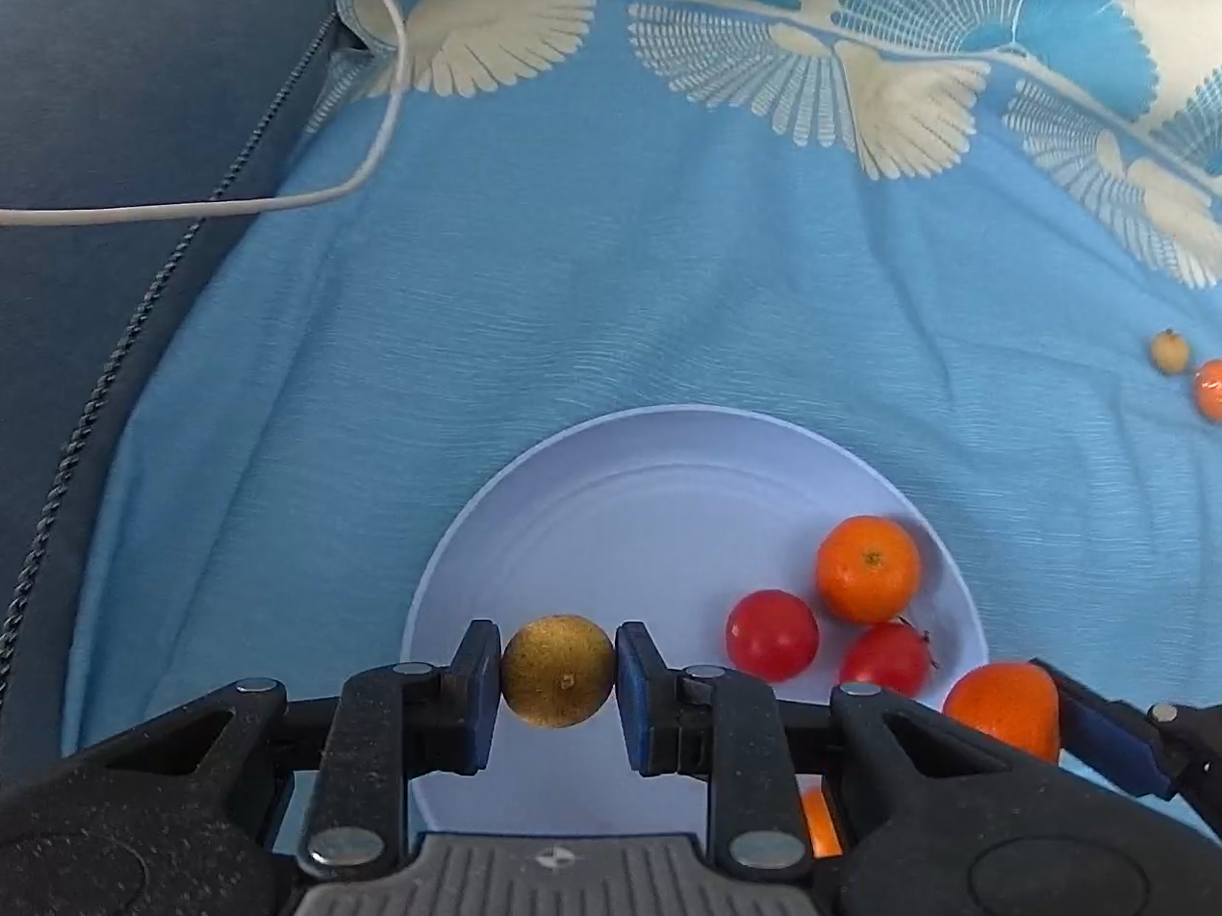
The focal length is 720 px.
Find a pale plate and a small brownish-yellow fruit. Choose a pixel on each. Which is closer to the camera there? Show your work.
Pale plate: at (601, 496), depth ≈ 25.1 cm
Small brownish-yellow fruit: at (558, 672), depth ≈ 12.8 cm
Depths: 12.8 < 25.1
Closer: small brownish-yellow fruit
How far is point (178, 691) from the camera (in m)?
0.215
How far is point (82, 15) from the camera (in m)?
0.197
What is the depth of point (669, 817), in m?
0.205
